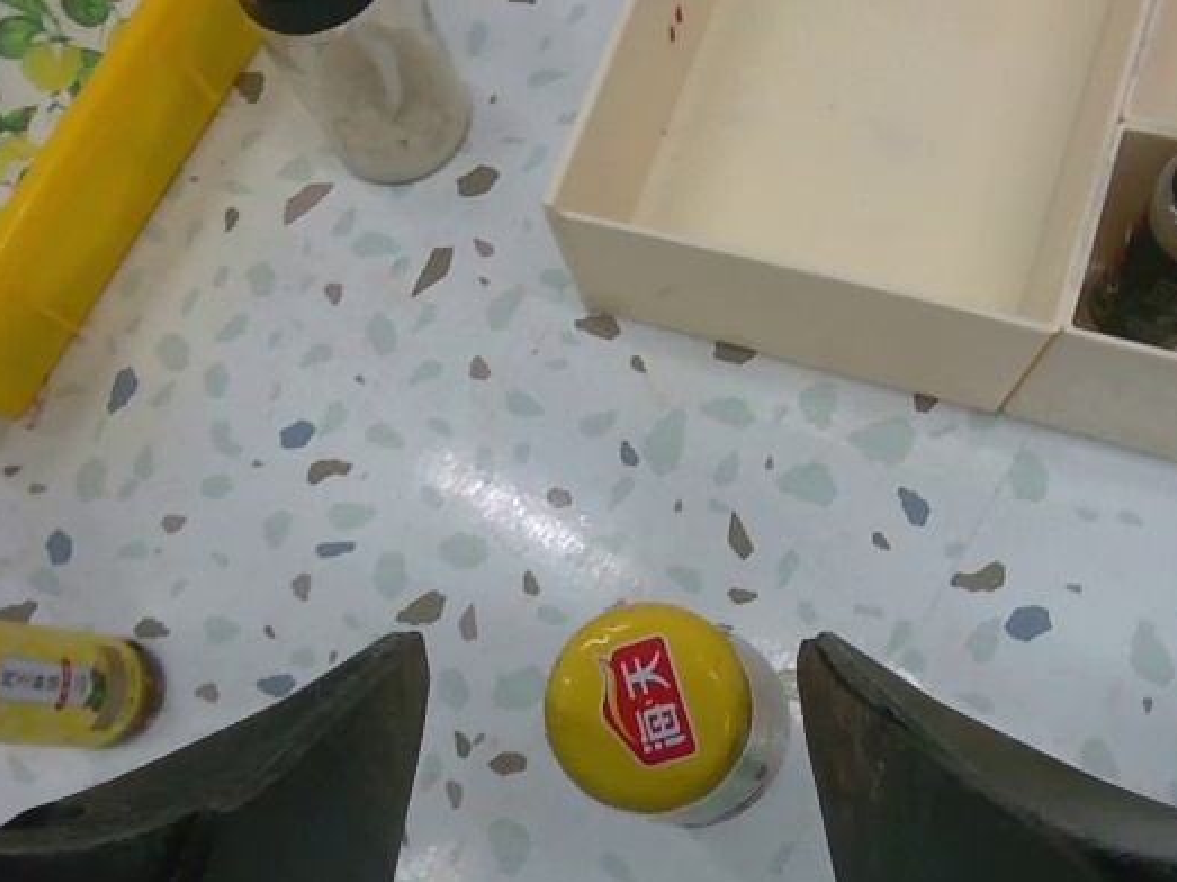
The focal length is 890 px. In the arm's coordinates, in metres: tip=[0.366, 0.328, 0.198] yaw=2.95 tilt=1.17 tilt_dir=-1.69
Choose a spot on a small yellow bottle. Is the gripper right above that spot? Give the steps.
Small yellow bottle: pixel (667, 714)
Where the gripper would land: (608, 655)
Gap right in the picture ≈ 0.010 m
Gap up in the picture ≈ -0.011 m
Picture right, in the arm's axes = (cos(yaw), sin(yaw)) = (cos(2.95), sin(2.95)) = (-0.982, 0.190)
Picture up, in the arm's axes = (-sin(yaw), cos(yaw)) = (-0.190, -0.982)
Move = gap right × picture right + gap up × picture up = 0.010 × (-0.982, 0.190) + (-0.011) × (-0.190, -0.982) = (-0.008, 0.013) m
Target = tip + move = (0.366, 0.328) + (-0.008, 0.013) = (0.358, 0.341) m
Distance to move = √((-0.008)² + 0.013²) = 0.015 m
Lined up (within 0.02 m)? 0.015 < 0.02, so yes
